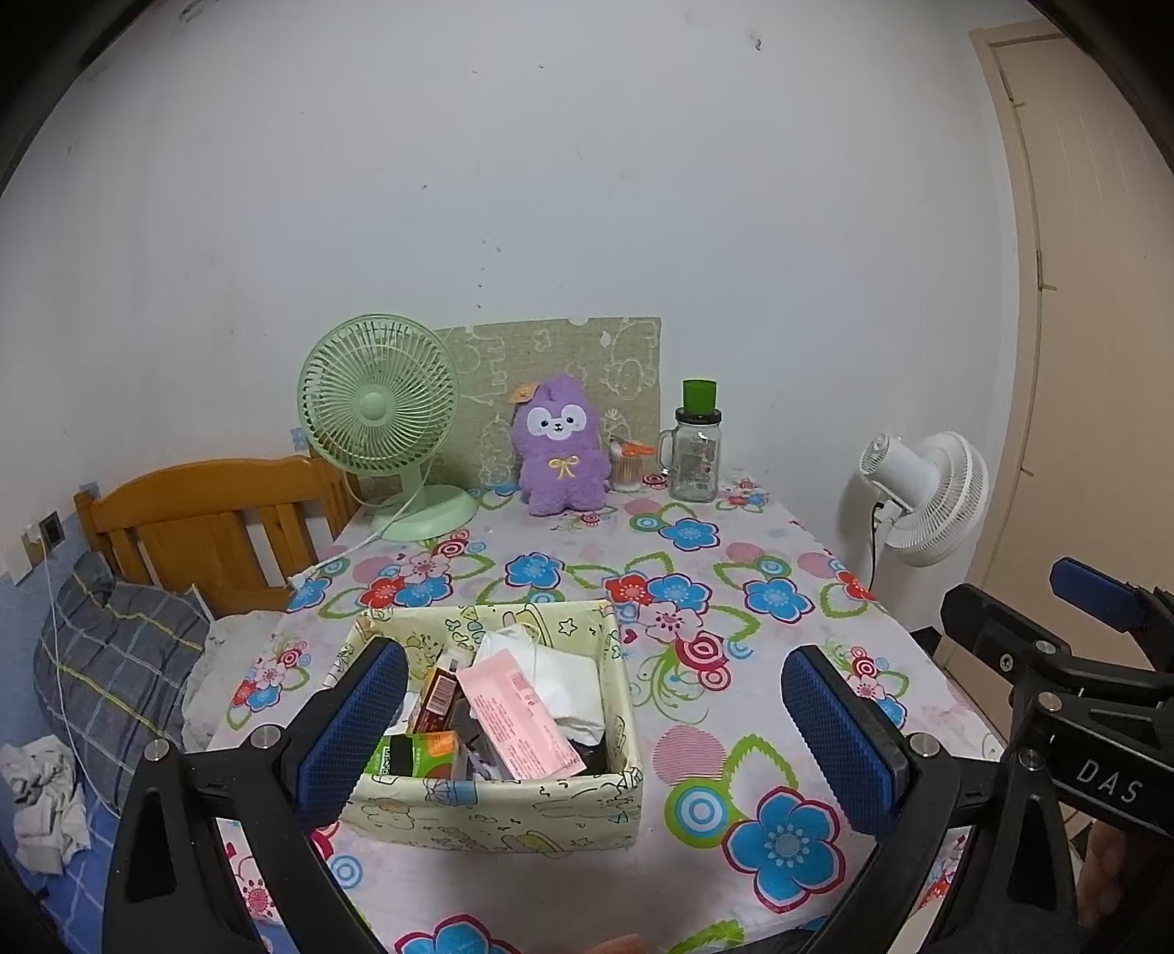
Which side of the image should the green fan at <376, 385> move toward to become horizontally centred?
right
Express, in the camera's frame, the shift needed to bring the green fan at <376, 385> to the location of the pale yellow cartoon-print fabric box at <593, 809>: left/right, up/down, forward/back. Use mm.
right 259 millimetres, down 308 millimetres, back 286 millimetres
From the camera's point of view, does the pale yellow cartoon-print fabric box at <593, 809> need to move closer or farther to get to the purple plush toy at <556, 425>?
farther
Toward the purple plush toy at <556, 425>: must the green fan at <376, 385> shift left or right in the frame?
right
